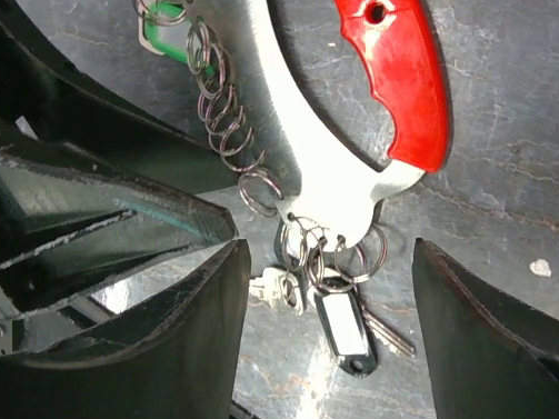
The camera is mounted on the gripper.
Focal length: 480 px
Query: Which sits in front relative to the camera, point x=512, y=41 or point x=275, y=33? Tell me briefly.
Result: point x=512, y=41
Query: At what distance from the camera does the white label near x=348, y=329 appear in centimeters? Tell me briefly.
Result: It's about 21.1 centimetres away.
Query: what depth is point x=365, y=220 at
In centimeters, please. Tell me briefly.
Result: About 19.2 centimetres from the camera.
Query: What is the true 3D distance from point x=481, y=343 to the white label near x=348, y=329 in centimeters? Tell me briefly.
Result: That's roughly 13.7 centimetres.
Query: Estimate depth: point x=481, y=343. In centimeters, please. Tell me briefly.
Result: It's about 7.7 centimetres away.
Query: I'd like the distance from the camera to point x=176, y=337. In centimeters, please. Tell me briefly.
Result: Around 8.5 centimetres.
Query: Camera-to-point x=202, y=112 range in centimeters? Tell me briefly.
Result: Close to 22.2 centimetres.
Query: Range to point x=558, y=130 in centimeters? Tell me briefly.
Result: Depth: 14.4 centimetres.
